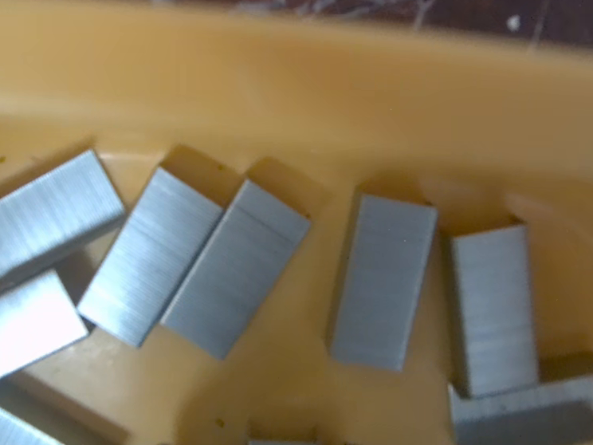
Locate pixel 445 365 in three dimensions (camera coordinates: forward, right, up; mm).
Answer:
(100, 25, -23)

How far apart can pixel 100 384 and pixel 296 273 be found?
0.04 m

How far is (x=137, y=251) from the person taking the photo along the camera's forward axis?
0.09 meters

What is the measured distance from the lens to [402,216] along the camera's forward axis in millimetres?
87

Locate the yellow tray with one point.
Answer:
(253, 71)

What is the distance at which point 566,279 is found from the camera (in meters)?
0.10

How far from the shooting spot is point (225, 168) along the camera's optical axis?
0.09m

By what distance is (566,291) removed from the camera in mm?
98

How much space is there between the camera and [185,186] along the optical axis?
84 millimetres

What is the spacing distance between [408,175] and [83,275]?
0.188 feet

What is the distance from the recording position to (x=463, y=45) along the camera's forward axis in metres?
0.09

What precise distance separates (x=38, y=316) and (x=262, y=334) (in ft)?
0.12

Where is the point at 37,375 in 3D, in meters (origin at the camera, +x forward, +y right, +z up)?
(0.096, -0.047, -0.025)

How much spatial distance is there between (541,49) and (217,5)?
0.178 ft

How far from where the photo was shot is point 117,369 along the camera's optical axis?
0.313 feet
